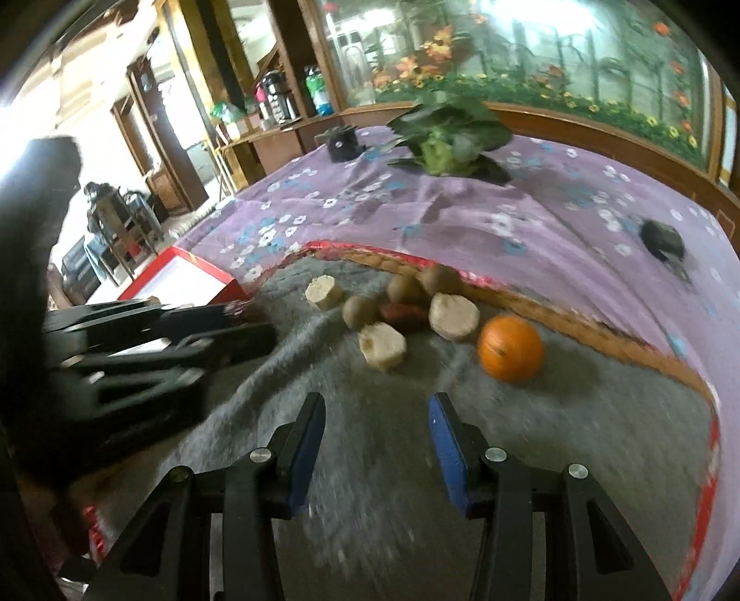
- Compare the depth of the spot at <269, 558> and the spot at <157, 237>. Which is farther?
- The spot at <157, 237> is farther.
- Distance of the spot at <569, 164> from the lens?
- Looks like 31.6 cm.
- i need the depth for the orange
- Roughly 12.5 cm from the viewpoint.
